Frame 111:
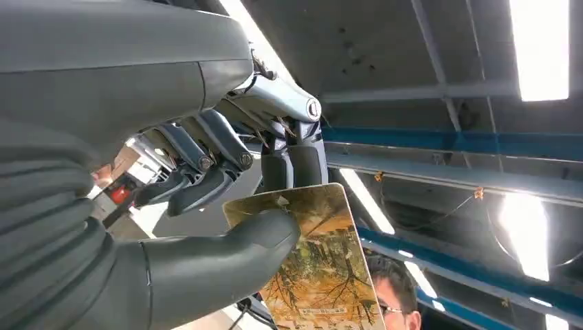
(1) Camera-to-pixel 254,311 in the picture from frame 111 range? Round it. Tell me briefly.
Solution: About 0.48m from the camera.
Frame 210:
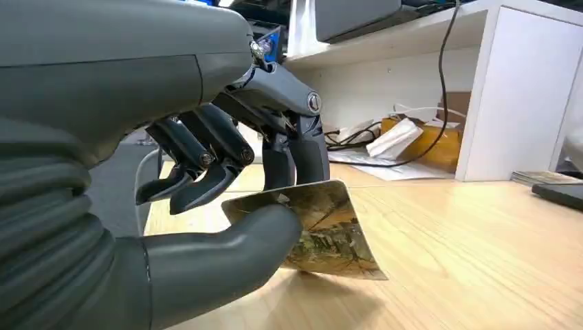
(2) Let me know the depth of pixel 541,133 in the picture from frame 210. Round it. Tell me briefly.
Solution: Close to 0.46m.
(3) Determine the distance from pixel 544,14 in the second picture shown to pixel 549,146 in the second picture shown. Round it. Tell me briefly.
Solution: Close to 0.20m.
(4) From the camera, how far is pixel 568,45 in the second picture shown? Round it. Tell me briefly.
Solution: The camera is 0.43m from pixel 568,45 in the second picture shown.
